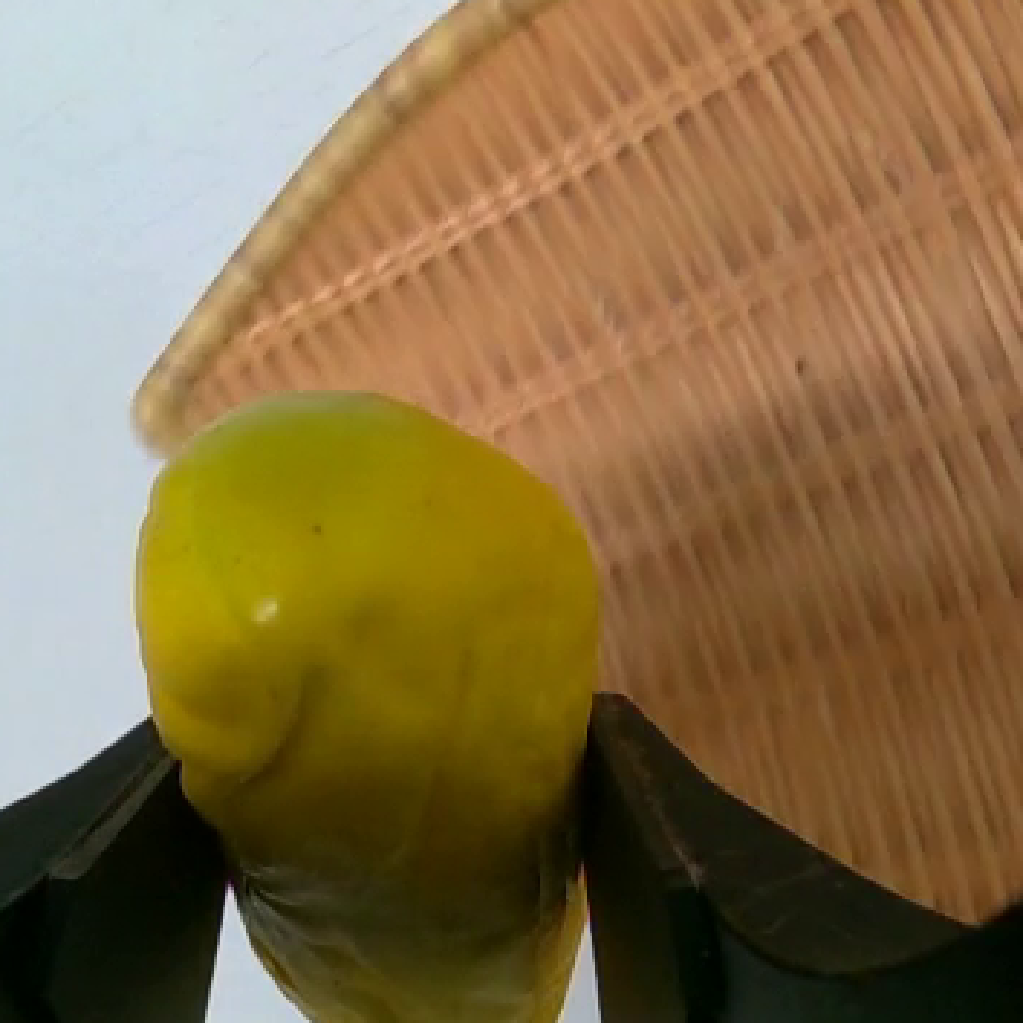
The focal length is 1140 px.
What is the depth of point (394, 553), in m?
0.102
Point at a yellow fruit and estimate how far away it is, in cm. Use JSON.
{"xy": [371, 596], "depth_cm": 10.1}
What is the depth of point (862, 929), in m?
0.072
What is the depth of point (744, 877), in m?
0.084
